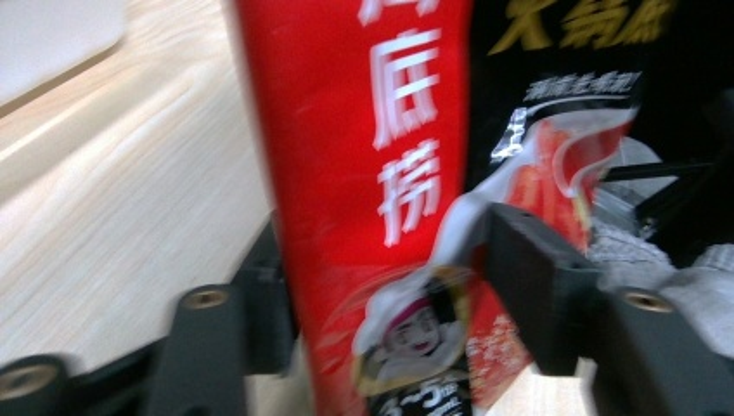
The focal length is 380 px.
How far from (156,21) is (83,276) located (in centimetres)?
14.9

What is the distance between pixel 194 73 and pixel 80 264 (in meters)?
0.110

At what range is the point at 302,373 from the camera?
127 mm

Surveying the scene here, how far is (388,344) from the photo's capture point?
8.4cm

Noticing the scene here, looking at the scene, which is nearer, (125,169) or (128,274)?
(128,274)

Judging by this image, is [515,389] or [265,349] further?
[515,389]

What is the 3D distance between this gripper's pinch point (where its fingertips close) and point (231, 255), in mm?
70

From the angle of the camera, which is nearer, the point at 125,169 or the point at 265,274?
the point at 265,274

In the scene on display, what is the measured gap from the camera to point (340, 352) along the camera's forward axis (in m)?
0.079

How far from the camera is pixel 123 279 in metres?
0.126

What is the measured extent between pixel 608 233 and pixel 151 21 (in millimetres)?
339

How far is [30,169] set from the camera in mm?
137

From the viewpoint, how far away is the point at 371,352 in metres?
0.083

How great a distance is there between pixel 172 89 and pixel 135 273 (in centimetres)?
9.6

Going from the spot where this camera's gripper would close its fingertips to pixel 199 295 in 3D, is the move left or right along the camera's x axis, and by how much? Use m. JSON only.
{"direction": "left", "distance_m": 0.040}

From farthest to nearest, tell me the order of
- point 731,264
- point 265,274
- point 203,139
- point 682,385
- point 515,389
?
point 731,264, point 203,139, point 515,389, point 265,274, point 682,385

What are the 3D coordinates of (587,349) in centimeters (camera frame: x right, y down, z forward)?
(4.2, 2.7, 7.0)

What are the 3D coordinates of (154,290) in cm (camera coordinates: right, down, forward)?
(-7.2, 2.8, 12.7)

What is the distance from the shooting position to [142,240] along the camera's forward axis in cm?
13.5

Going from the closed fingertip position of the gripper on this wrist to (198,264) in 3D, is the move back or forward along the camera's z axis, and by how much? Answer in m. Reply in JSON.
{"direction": "forward", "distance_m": 0.024}

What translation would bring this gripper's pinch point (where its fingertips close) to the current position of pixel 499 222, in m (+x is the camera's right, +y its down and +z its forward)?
(0.020, -0.003, -0.027)

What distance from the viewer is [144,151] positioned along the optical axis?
15.6cm

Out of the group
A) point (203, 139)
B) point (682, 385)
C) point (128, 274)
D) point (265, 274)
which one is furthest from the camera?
point (203, 139)

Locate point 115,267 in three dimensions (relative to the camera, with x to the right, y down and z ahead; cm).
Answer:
(-8.6, 2.1, 12.7)

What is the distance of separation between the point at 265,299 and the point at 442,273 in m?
0.039

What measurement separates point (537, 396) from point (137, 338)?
0.489ft

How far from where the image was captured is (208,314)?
6.2 cm
